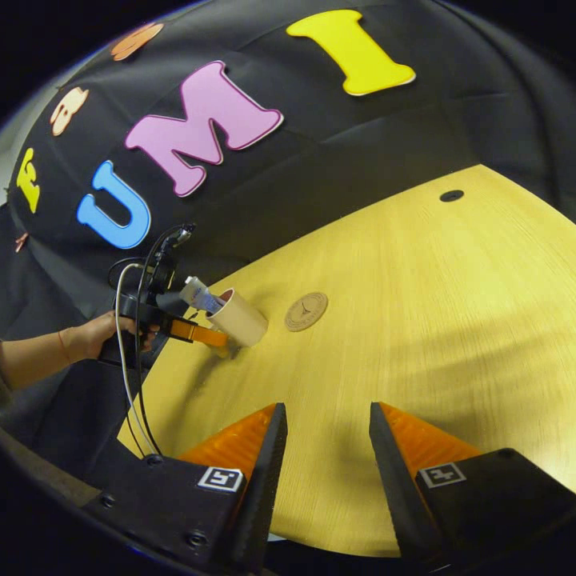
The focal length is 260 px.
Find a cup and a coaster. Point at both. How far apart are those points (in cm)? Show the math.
Cup: at (240, 320), depth ≈ 43.8 cm
Coaster: at (306, 310), depth ≈ 42.9 cm
Offset in the image plane ≈ 12.0 cm
Depth offset = 43.8 - 42.9 = 0.9 cm
Total distance = √(offset in the image plane² + depth offset²) = √(12.0² + 0.9²) = 12.0 cm
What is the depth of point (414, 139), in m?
0.473
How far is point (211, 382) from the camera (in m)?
0.451
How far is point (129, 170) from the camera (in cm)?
51.0
